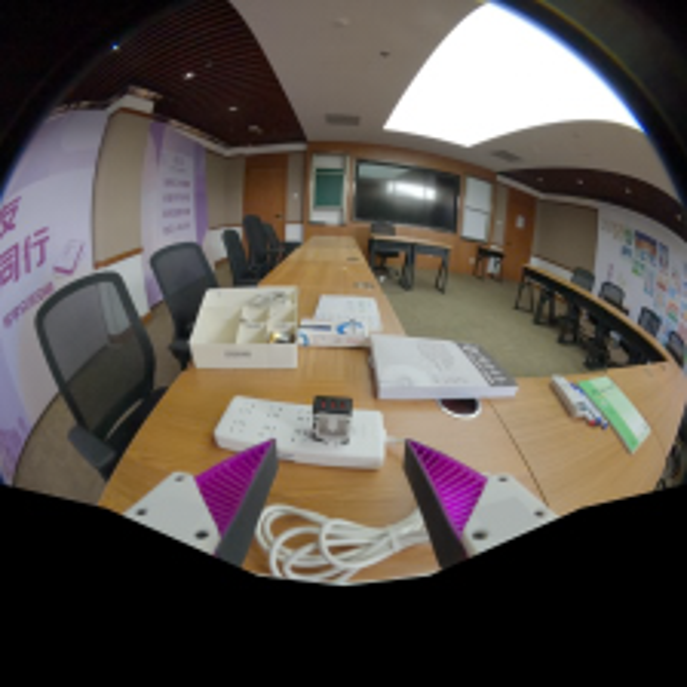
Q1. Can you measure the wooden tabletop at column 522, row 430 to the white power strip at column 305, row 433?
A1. about 0.356 meters

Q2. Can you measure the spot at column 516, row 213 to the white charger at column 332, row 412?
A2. about 7.061 meters

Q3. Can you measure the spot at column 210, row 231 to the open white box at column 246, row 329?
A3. about 4.562 meters

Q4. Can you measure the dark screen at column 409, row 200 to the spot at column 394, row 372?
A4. about 5.348 meters

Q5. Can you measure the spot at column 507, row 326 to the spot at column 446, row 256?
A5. about 1.408 meters

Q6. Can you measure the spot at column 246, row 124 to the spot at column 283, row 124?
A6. about 0.596 meters

